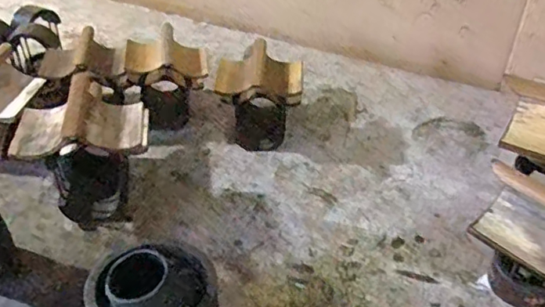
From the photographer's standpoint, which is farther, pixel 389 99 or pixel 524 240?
pixel 389 99

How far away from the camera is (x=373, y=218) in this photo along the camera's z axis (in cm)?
63.0

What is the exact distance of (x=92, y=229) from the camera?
2.044ft

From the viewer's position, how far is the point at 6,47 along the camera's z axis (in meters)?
0.706

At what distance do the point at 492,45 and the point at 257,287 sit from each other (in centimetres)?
50.6

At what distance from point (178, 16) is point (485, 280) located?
727 millimetres

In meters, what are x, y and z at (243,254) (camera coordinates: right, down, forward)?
(-0.033, 0.112, 0.596)

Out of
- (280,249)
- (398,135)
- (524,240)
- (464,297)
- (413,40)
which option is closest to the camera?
(524,240)

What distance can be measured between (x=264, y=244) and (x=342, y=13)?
45.6cm

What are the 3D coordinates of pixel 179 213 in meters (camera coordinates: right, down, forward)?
(-0.112, 0.072, 0.646)

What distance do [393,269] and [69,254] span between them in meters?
0.360

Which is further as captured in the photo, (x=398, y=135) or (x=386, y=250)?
(x=398, y=135)

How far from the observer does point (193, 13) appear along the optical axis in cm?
103.6

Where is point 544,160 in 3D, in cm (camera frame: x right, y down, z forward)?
(29.0, 0.8, 57.1)

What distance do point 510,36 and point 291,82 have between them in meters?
0.346

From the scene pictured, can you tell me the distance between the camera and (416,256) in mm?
585

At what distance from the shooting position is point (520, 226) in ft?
1.621

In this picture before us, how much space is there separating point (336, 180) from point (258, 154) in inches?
4.40

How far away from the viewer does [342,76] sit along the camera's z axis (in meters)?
0.868

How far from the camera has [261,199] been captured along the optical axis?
0.662 m

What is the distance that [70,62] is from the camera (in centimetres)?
70.9

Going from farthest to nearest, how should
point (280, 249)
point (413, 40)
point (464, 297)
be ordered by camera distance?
point (413, 40)
point (280, 249)
point (464, 297)

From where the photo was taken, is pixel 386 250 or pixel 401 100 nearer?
pixel 386 250
